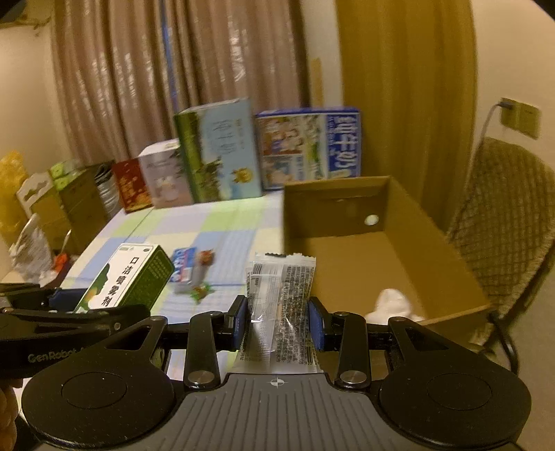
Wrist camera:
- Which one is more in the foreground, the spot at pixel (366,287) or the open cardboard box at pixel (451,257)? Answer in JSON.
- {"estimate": "open cardboard box at pixel (451,257)"}
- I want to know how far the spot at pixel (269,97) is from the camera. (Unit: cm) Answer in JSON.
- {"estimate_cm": 138.0}
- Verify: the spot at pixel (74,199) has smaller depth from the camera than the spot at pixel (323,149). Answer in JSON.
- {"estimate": false}
